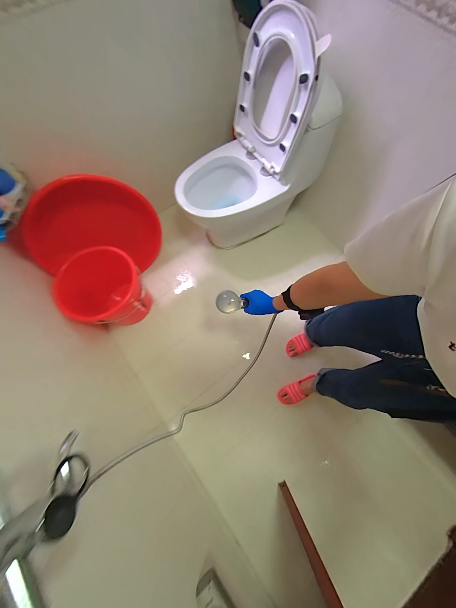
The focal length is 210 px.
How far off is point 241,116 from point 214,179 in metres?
0.284

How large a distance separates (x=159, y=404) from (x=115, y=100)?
1.459 m

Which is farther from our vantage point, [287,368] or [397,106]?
[287,368]

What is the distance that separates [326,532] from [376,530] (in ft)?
0.842

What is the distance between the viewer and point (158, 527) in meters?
0.797

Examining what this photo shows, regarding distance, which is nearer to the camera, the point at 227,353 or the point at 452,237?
the point at 452,237

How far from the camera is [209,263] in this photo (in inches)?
56.53

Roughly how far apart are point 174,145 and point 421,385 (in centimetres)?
156.2

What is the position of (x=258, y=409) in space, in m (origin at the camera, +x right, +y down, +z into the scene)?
(0.170, 0.575, 1.157)

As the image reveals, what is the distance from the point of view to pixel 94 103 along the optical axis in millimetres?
1017

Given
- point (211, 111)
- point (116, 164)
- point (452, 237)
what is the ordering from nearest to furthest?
point (452, 237) → point (211, 111) → point (116, 164)

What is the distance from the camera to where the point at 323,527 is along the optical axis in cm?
100.6

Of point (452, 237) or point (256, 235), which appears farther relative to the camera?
point (256, 235)

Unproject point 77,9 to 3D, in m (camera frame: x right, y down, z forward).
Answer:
(-0.478, -0.939, 0.692)

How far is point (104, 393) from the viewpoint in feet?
3.096

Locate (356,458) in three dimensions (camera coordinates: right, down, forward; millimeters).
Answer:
(700, 844, 1149)

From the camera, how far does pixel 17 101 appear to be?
38.54 inches

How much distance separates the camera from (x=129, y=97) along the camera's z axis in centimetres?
97.8

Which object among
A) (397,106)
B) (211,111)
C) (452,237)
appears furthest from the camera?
(211,111)

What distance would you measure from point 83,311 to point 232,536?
1.236 metres

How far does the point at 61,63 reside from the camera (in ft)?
2.786

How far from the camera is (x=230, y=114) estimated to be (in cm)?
115.4

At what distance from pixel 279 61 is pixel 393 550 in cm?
207.3
